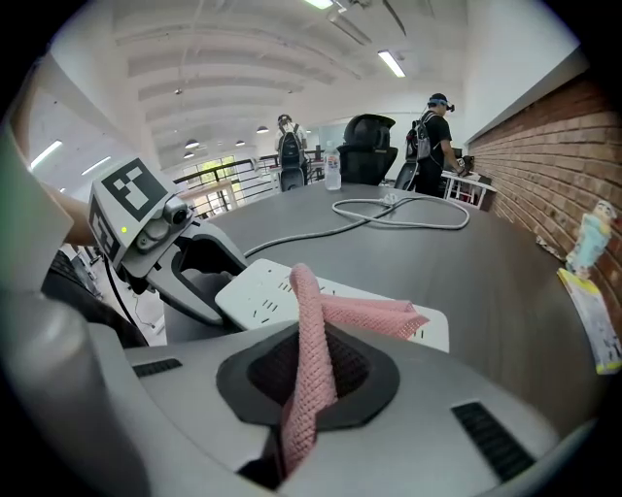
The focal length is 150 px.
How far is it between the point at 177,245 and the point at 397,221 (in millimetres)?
408

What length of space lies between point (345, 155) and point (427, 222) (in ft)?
1.920

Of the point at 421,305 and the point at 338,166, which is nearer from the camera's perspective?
the point at 421,305

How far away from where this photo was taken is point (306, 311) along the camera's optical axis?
0.307 ft

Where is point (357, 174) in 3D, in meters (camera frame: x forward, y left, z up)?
(0.776, -0.257, 0.419)

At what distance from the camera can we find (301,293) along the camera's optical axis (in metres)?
0.103

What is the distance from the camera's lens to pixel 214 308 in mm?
130

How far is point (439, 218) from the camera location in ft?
1.028

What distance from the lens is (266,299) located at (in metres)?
0.138

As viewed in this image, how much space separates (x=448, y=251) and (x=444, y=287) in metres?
0.100

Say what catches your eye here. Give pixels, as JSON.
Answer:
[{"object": "brick wall", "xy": [553, 146]}, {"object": "pink cloth", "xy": [368, 315]}]

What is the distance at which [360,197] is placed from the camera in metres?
0.492

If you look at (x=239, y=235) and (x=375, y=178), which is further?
(x=375, y=178)

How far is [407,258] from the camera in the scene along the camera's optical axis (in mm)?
210

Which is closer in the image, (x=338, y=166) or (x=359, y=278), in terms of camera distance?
(x=359, y=278)

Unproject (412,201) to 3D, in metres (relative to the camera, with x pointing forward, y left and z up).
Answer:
(0.428, -0.339, 0.153)

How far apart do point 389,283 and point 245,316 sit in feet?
0.567

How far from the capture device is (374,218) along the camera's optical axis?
1.021 feet
